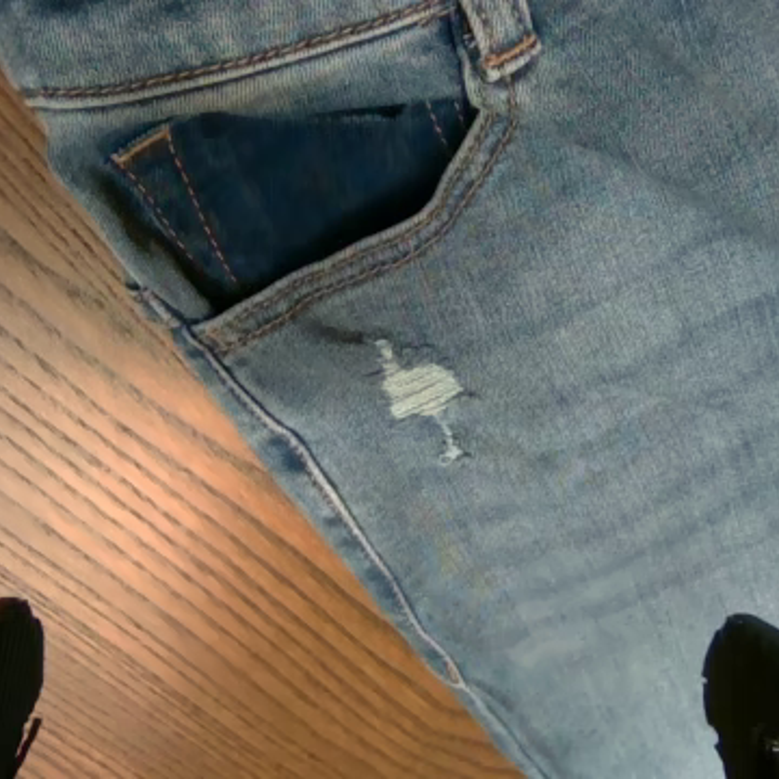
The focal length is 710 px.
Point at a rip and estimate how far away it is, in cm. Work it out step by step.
Pixel: (423, 388)
Opposite edges: (399, 419), (446, 369)
Apparent size = √((446 - 399)² + (419 - 369)²) = 69 px
Real size ≈ 2.0 cm
Depth = focal length × real size / apparent size = 710 × 2.0 / 69 = 20.6 cm
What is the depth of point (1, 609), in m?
0.088
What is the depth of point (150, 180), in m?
0.165
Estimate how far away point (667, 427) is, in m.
0.211
